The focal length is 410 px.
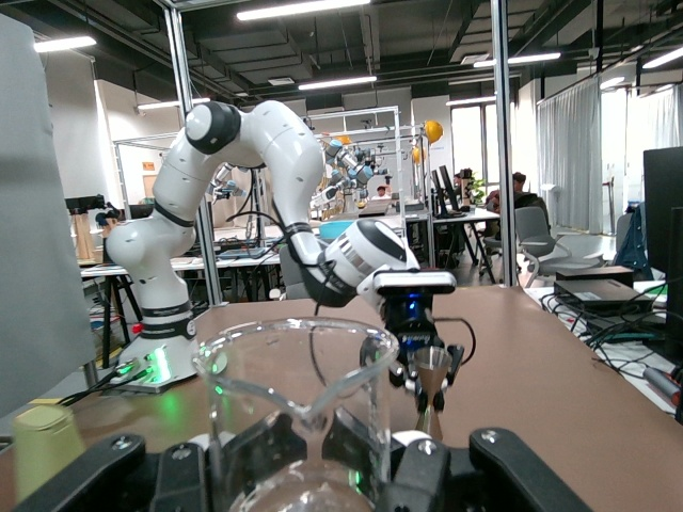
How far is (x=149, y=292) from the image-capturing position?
3.060 feet

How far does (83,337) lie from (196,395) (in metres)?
1.192

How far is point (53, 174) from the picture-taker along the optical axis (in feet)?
5.478

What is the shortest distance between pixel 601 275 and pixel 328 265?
113.0cm

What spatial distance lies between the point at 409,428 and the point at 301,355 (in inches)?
26.48

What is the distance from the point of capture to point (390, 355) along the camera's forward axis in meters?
0.111

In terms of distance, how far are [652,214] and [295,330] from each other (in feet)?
4.028

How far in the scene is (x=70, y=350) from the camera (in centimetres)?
170.1

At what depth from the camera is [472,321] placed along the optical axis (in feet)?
3.987

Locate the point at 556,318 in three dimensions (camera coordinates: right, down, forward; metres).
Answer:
(0.604, 0.173, 1.167)

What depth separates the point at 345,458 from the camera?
98 millimetres

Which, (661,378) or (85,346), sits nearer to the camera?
(661,378)

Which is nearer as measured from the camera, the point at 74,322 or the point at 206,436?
the point at 206,436

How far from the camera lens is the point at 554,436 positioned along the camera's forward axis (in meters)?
0.665

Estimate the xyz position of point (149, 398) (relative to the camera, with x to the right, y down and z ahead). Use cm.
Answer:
(-43.7, 31.7, 92.4)

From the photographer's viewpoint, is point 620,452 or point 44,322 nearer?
point 620,452

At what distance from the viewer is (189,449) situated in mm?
111
